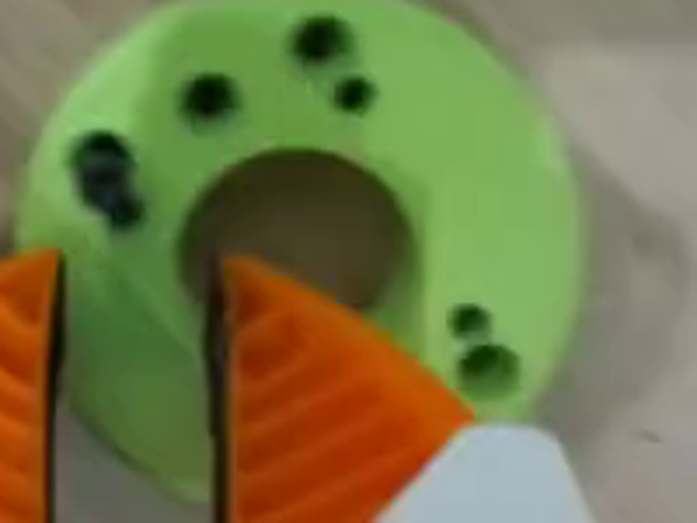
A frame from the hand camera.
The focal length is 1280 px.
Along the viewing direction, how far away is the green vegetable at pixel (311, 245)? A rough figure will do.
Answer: 22 centimeters
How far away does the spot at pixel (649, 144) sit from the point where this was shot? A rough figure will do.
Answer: 22 centimeters
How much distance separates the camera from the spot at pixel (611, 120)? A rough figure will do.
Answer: 22 centimeters
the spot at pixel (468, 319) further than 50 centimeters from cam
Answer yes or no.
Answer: no
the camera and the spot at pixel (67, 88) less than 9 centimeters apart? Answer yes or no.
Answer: no
